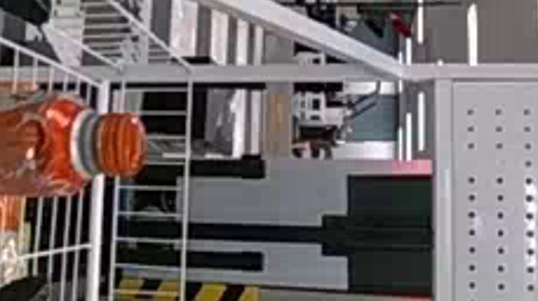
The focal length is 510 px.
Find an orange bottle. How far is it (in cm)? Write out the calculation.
Pixel: (5, 144)
Opposite edges: (29, 92), (29, 196)
Span in the image = 196 - 92 = 104 px
True span ~ 6.1 cm
Depth = focal length * true span / span in the image = 510 * 6.1 / 104 = 29.9 cm
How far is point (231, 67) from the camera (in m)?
0.529
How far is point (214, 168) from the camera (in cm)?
171.3
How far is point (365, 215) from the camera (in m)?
1.417
